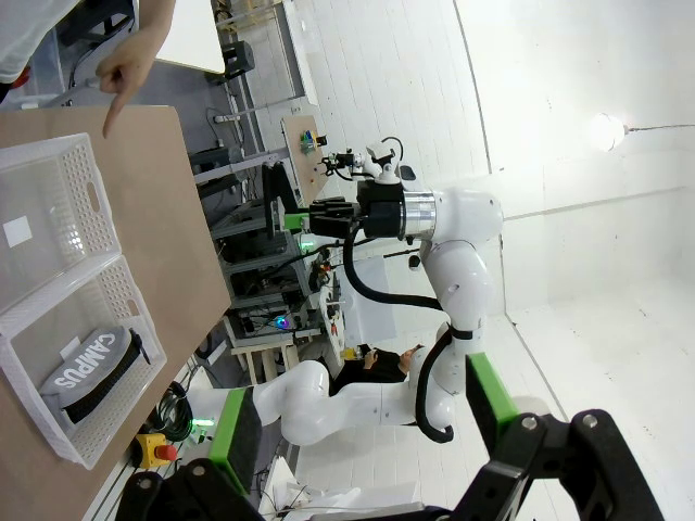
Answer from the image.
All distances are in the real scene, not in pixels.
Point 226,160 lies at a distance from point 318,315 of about 1.3 meters.
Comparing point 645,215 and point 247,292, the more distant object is point 645,215.
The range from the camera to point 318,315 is 2.9 meters.
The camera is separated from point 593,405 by 2.8 meters.
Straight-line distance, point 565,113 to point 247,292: 3.6 meters.
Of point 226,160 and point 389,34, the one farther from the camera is point 389,34.
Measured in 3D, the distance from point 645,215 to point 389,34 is 3.6 meters.
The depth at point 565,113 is 3.5 meters.
